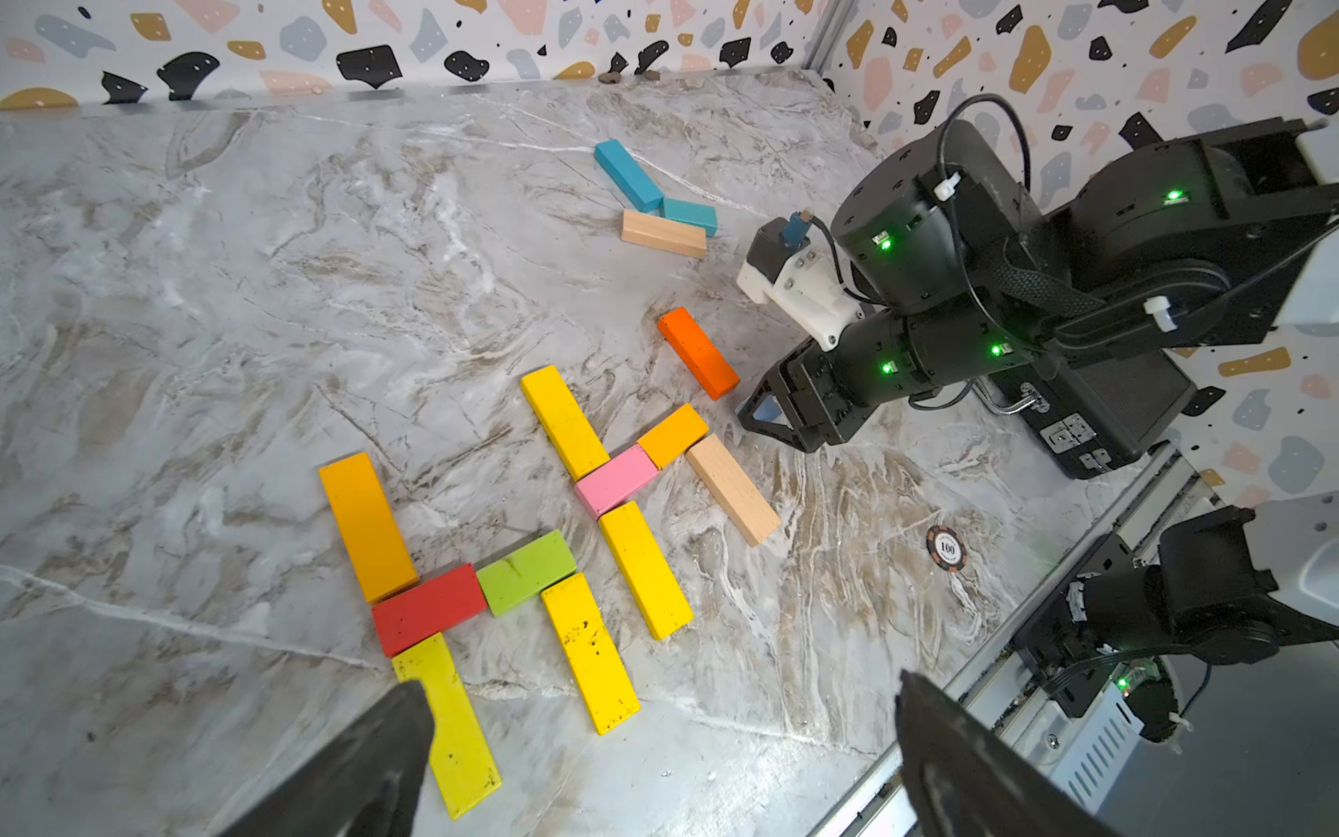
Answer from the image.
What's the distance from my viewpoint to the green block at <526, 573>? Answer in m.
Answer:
Maybe 0.312 m.
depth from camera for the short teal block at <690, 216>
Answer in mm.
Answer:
I'd say 511 mm.
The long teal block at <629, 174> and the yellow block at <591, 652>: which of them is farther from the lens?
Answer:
The long teal block is farther.
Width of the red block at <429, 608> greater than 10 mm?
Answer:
yes
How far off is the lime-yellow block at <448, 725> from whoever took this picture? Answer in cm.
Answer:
About 26.9 cm from the camera.
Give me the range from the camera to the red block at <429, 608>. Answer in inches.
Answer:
The red block at <429, 608> sits about 11.4 in away.
